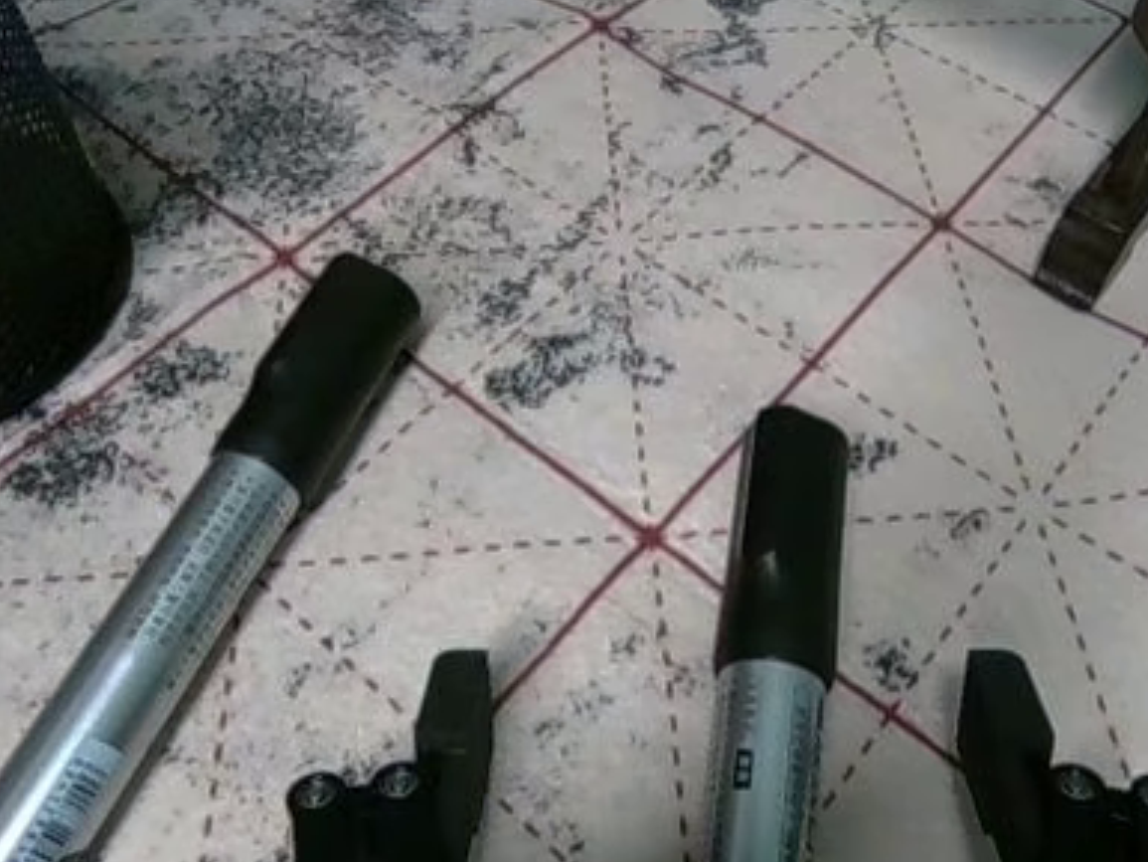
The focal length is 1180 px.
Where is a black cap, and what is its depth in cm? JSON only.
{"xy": [788, 526], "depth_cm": 19.0}
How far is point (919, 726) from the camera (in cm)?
18.9
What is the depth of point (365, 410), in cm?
22.4
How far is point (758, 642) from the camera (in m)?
0.179
